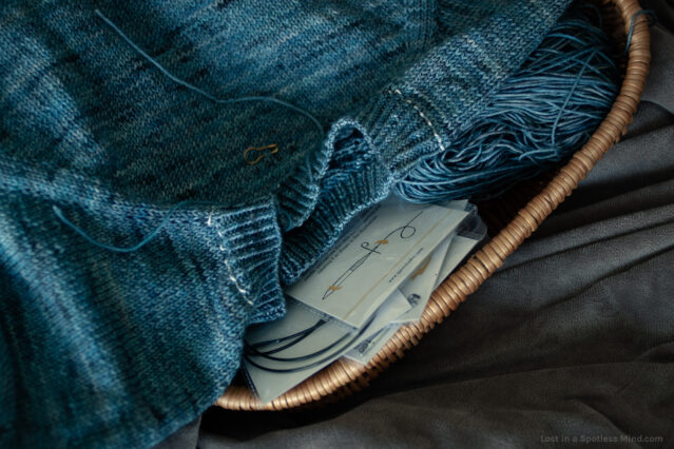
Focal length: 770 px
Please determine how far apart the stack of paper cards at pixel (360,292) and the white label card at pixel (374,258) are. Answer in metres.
approximately 0.028 m
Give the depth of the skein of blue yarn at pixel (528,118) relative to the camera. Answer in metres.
approximately 0.500 m
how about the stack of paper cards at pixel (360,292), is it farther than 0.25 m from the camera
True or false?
true
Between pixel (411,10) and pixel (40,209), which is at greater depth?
pixel (411,10)
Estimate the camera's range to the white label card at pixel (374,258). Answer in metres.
approximately 0.483 m
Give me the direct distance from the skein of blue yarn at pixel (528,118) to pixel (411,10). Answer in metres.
approximately 0.111 m
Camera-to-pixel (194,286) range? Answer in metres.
approximately 0.451 m
